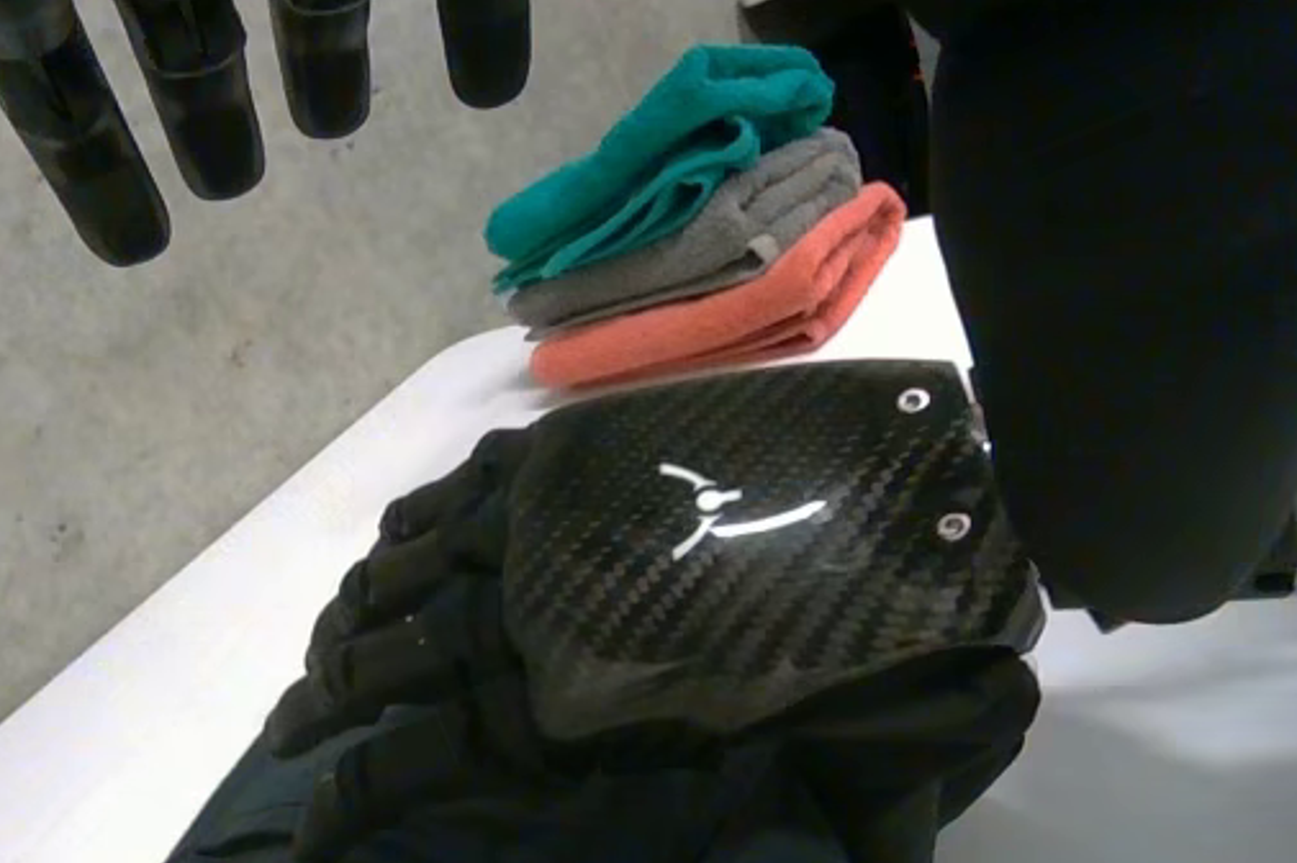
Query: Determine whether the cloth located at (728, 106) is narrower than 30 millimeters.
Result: No
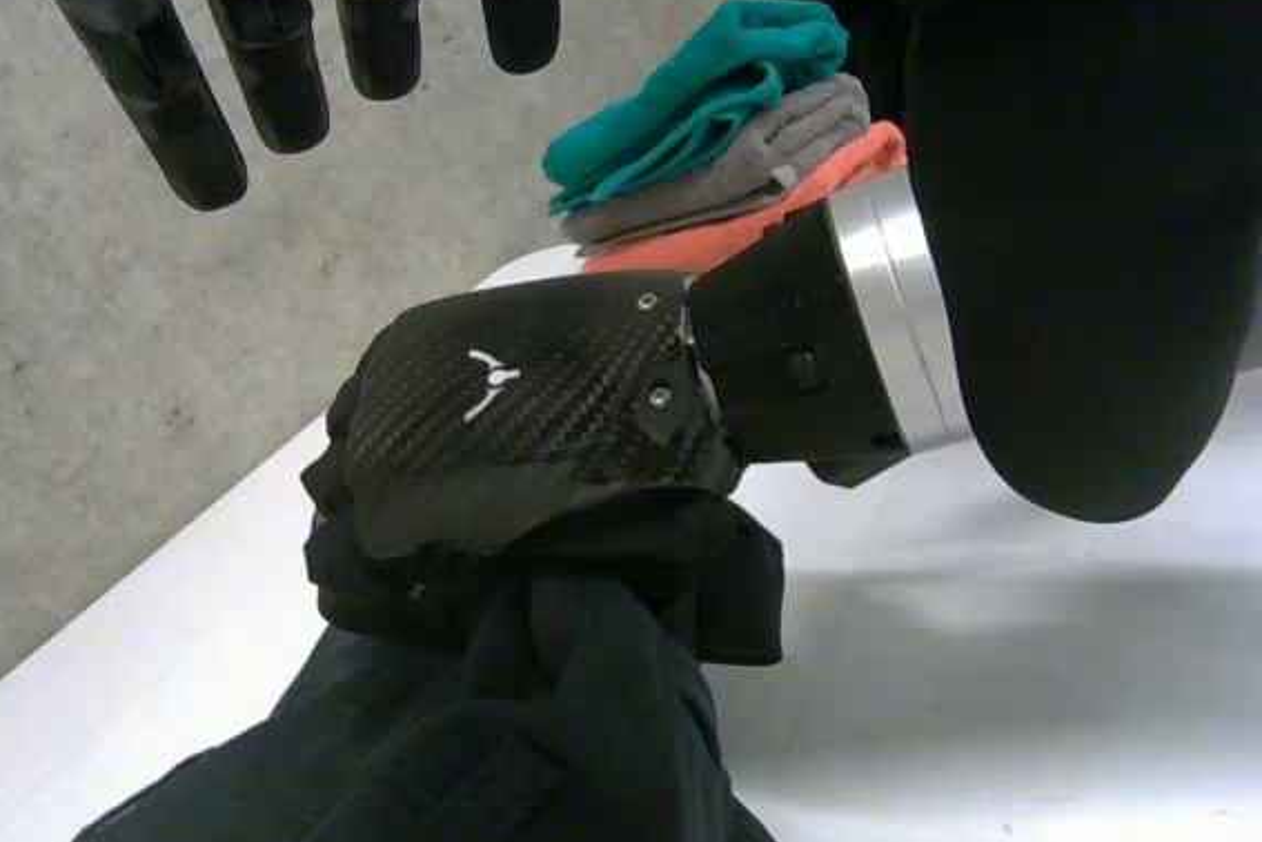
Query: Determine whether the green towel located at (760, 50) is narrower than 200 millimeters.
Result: Yes
